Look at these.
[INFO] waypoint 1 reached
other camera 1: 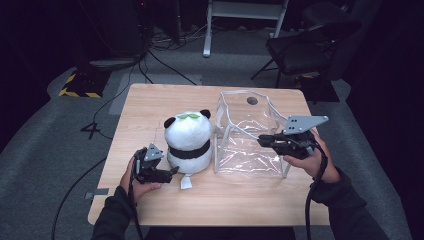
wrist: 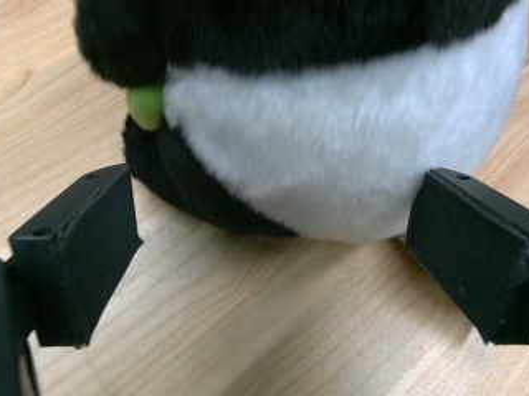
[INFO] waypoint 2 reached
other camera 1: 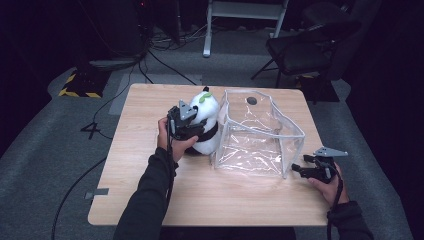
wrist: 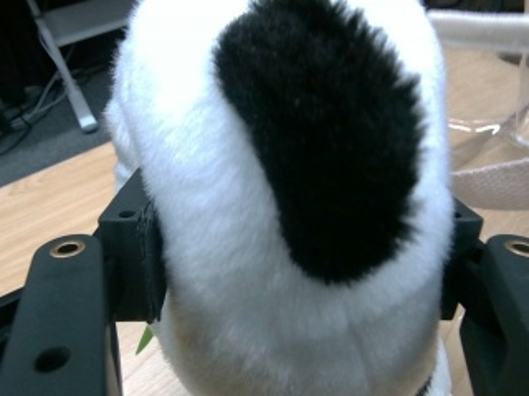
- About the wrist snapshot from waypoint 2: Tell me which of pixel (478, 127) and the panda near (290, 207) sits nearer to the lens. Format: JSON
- {"estimate": "panda near (290, 207)"}
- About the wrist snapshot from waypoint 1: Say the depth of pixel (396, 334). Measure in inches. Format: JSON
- {"estimate_in": 5.4}
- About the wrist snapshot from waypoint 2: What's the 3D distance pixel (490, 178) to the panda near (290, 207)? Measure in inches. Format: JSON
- {"estimate_in": 3.8}
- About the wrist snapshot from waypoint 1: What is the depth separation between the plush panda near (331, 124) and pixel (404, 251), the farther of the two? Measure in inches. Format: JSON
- {"estimate_in": 2.4}
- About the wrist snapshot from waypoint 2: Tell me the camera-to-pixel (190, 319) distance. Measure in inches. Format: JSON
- {"estimate_in": 3.3}
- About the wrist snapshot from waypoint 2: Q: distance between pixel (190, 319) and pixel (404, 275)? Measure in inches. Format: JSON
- {"estimate_in": 1.9}
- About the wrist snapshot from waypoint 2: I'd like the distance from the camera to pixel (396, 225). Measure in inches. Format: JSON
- {"estimate_in": 2.8}
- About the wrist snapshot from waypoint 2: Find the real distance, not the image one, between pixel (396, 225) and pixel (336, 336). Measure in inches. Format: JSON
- {"estimate_in": 1.0}
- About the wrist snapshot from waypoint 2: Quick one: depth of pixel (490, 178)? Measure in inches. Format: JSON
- {"estimate_in": 5.2}
